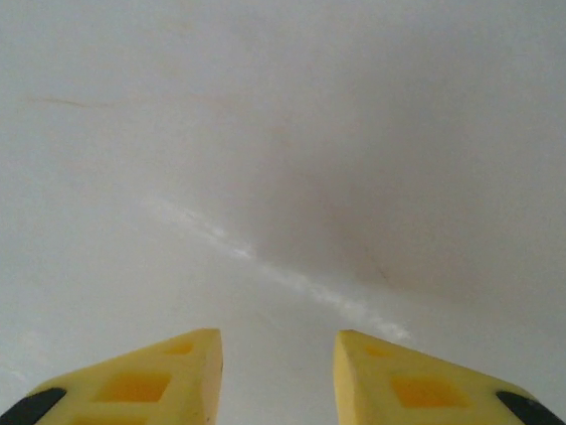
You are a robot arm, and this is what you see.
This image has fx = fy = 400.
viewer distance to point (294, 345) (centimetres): 12
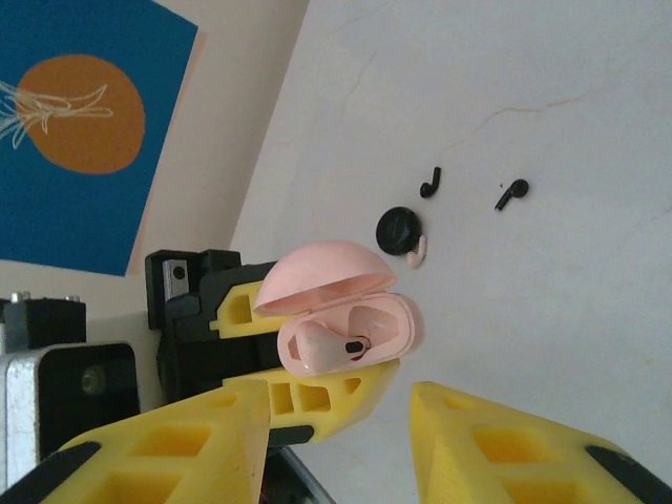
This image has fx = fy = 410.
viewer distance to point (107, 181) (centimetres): 62
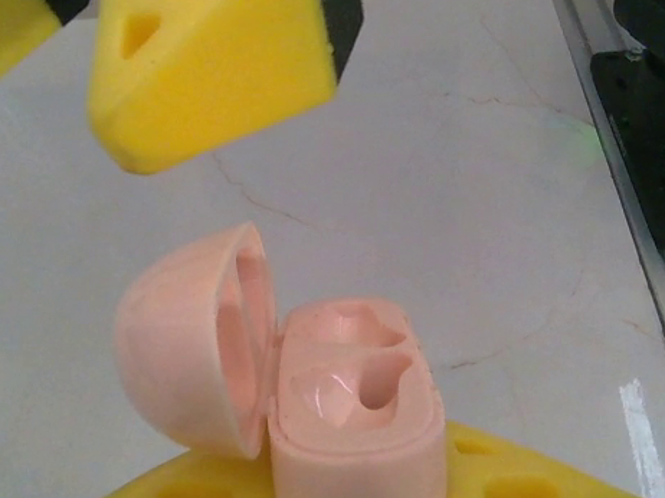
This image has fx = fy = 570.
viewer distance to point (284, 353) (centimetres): 7
